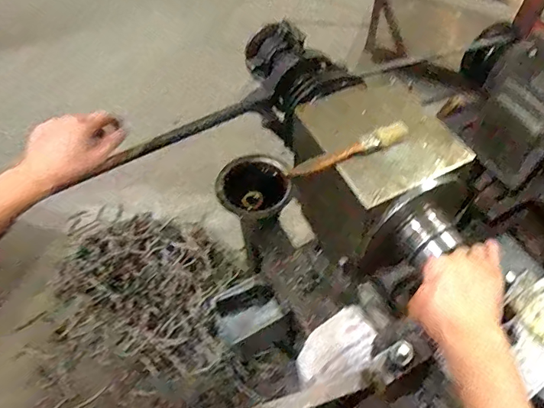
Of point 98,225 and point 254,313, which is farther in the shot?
point 98,225

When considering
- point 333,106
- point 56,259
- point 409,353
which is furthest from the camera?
point 56,259

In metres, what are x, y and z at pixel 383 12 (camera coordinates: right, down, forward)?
(0.518, -0.886, 1.886)

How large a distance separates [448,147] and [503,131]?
0.174 meters

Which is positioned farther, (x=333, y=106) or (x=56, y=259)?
(x=56, y=259)

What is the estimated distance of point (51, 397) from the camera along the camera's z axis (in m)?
1.379

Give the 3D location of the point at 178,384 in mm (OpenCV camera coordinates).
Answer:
(-240, 489, 1367)

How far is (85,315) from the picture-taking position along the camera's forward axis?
1.498 meters

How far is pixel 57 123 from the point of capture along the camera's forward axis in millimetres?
545

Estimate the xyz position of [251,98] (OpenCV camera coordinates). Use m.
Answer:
(-0.026, -0.161, 0.659)

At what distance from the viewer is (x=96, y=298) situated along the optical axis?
4.958 ft

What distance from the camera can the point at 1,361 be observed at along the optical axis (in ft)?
4.720

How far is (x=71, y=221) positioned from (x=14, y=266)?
7.99 inches

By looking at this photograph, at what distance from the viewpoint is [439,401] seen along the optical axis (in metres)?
0.427

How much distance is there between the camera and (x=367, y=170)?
480mm

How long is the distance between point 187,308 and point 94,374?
29.1 cm

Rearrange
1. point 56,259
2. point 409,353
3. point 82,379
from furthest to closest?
point 56,259 → point 82,379 → point 409,353

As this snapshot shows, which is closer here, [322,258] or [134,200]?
[322,258]

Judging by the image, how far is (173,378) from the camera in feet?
4.511

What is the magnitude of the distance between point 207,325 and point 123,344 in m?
0.241

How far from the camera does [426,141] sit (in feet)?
1.619

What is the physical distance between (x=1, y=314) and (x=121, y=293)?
0.361 metres

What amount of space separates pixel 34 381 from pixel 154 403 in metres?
0.329
